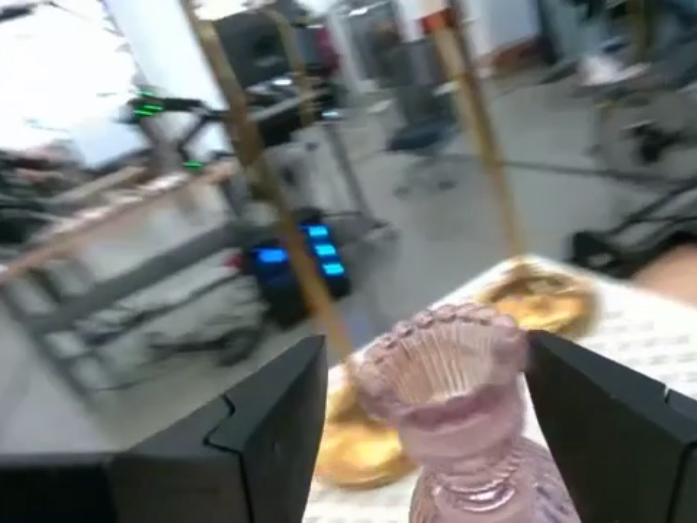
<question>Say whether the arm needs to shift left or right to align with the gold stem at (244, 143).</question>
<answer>Relative to the gripper, the gold stem at (244, 143) is on the left.</answer>
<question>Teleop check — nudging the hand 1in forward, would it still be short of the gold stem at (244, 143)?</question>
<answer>Yes</answer>
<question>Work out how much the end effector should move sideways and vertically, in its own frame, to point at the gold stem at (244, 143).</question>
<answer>The sideways and vertical offset from the gripper's axis to the gold stem at (244, 143) is 2.2in left and 1.6in up.</answer>
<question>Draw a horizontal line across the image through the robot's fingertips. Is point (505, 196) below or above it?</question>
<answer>In the image, point (505, 196) is above the robot's fingertips.</answer>
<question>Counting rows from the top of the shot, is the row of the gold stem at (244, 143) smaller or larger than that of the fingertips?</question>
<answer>The row number is smaller for the gold stem at (244, 143).</answer>
